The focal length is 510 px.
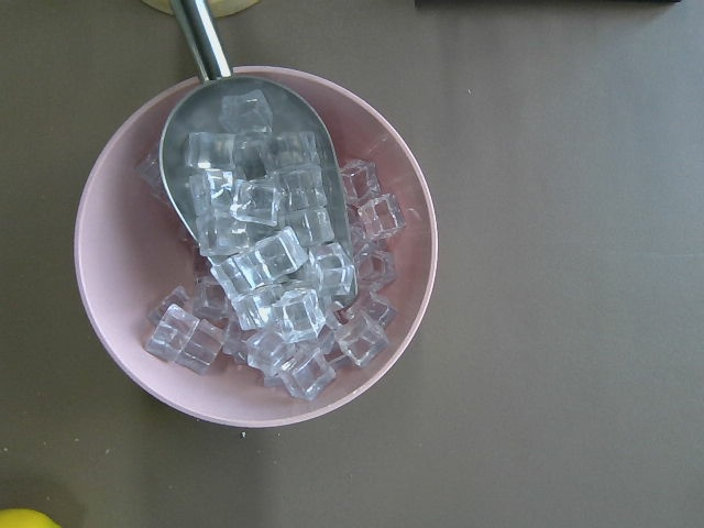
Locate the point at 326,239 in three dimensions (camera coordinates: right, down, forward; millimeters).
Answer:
(-16, -13, 292)

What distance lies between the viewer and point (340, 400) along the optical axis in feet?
0.911

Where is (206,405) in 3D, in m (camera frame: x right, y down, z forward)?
(-0.082, 0.080, 0.285)

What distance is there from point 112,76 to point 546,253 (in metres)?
0.349

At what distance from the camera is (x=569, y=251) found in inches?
15.01

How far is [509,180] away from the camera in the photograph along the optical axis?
0.383m

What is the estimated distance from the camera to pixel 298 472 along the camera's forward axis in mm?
369

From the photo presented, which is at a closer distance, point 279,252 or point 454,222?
point 279,252

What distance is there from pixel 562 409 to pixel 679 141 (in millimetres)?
223

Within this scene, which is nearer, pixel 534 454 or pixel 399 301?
pixel 399 301

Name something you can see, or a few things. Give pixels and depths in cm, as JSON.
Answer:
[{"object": "metal scoop", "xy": [204, 50], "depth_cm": 26.0}, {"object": "pink bowl", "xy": [111, 275], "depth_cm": 29.7}]

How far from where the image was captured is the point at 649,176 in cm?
38.5

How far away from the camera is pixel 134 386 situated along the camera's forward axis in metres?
0.369

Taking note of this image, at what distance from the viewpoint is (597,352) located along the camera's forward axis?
37.9 centimetres

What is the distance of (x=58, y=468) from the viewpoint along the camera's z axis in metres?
0.364

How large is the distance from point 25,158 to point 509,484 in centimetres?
42.9

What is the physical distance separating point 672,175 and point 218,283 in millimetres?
343

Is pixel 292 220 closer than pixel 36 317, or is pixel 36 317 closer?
pixel 292 220
